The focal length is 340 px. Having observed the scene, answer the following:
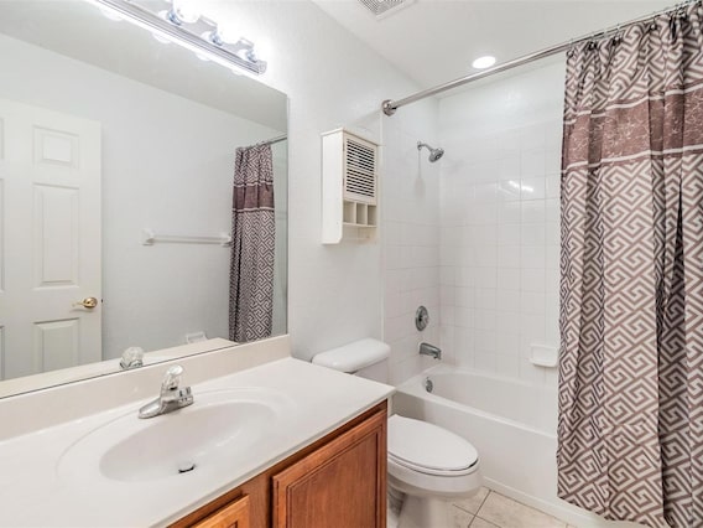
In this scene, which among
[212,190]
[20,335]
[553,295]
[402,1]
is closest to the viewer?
[20,335]

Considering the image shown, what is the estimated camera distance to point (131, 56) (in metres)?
0.99

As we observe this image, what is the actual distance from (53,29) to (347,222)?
3.60 ft

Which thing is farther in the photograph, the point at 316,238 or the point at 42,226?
the point at 316,238

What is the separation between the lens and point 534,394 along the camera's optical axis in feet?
6.99

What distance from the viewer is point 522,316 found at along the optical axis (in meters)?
2.23

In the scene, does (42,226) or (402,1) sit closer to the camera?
(42,226)

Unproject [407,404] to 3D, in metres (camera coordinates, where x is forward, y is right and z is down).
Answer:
(1.99, 0.33, 0.83)

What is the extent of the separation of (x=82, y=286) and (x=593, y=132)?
1.89 metres

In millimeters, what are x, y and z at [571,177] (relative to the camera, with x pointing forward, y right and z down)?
(1389, 898, -352)

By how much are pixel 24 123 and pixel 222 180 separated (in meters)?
0.52

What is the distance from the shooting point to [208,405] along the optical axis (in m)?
0.96

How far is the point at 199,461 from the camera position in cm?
90

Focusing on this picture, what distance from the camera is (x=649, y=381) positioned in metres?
1.22

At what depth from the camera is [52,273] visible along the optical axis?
0.85m

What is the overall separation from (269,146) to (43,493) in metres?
1.18

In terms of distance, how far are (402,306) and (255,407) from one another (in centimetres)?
131

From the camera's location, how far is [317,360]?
1.45m

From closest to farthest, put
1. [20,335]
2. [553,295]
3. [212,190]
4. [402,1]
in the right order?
[20,335] → [212,190] → [402,1] → [553,295]

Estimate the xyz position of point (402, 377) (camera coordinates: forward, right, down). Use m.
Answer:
(2.15, 0.33, 0.72)

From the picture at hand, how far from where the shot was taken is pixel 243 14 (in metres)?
1.24

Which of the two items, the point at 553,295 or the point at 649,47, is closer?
the point at 649,47

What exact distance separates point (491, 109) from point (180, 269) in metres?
2.24
